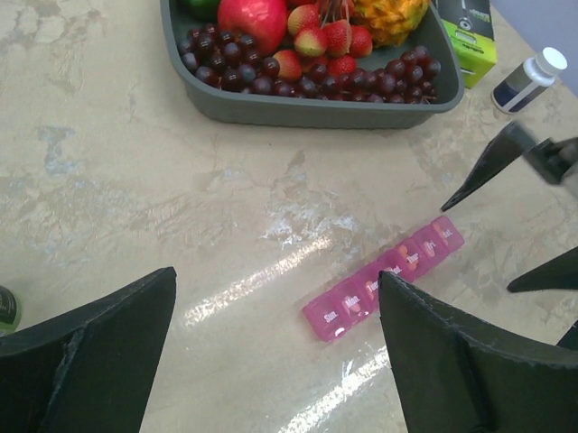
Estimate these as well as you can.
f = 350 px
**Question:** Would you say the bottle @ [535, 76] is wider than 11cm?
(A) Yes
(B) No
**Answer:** B

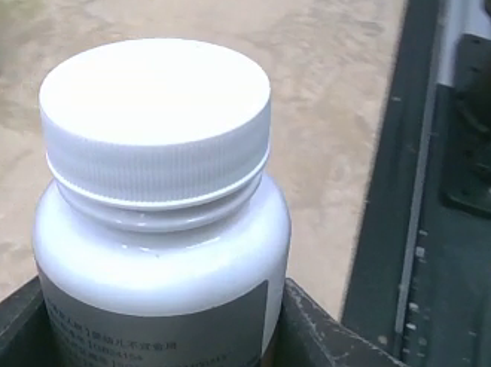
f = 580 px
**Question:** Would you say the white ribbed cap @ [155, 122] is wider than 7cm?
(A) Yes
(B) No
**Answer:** B

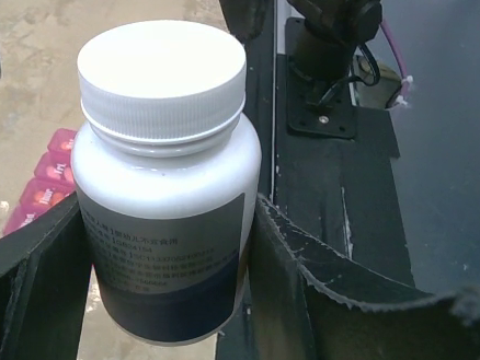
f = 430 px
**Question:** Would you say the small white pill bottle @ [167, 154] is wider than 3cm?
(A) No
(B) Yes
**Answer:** B

